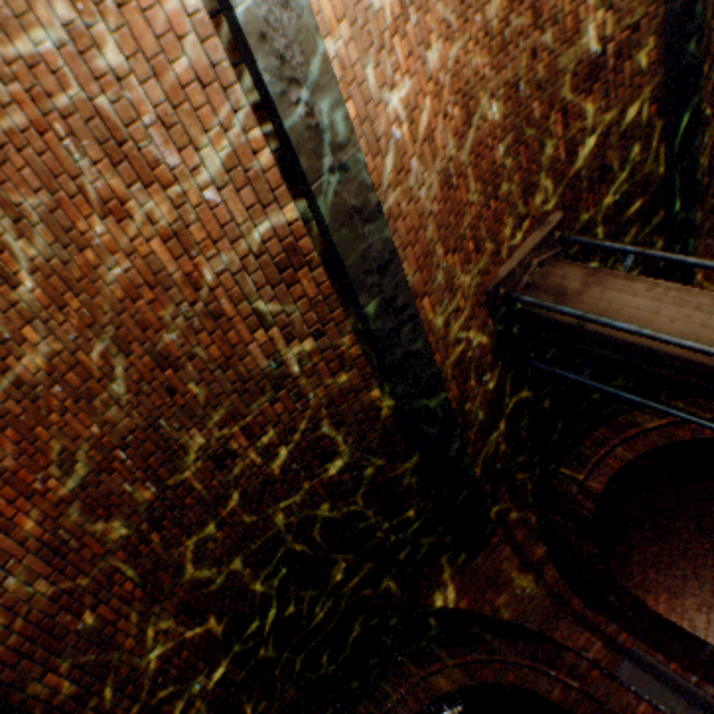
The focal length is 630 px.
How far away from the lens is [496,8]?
6.53m

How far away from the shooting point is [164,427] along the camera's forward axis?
5274mm

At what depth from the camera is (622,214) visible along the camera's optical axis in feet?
29.6

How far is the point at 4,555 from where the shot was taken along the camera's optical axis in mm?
4437

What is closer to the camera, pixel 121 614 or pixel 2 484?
pixel 2 484

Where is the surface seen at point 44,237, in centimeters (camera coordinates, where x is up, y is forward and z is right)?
(78, 420, -212)

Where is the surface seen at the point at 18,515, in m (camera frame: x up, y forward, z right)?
(-1.22, 4.49, -2.61)

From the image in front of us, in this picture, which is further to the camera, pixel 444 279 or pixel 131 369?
pixel 444 279

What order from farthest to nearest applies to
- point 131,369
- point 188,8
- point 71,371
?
1. point 131,369
2. point 71,371
3. point 188,8

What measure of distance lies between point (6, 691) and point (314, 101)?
16.9 ft

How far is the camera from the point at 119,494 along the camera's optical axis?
514 cm

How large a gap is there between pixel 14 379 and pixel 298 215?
2510mm

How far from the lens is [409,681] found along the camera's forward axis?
884cm

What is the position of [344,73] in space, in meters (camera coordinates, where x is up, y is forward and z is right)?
(2.11, 5.19, -0.14)

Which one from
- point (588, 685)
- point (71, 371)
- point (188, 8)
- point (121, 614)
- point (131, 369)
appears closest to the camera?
point (188, 8)

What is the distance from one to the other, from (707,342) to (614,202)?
9.59 ft

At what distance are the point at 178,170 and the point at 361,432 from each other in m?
3.31

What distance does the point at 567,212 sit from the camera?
842 centimetres

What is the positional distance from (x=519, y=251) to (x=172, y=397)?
4.66 metres

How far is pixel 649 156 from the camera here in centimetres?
880

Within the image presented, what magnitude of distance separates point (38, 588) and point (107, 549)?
65 cm

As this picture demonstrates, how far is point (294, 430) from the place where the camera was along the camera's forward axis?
6.22m
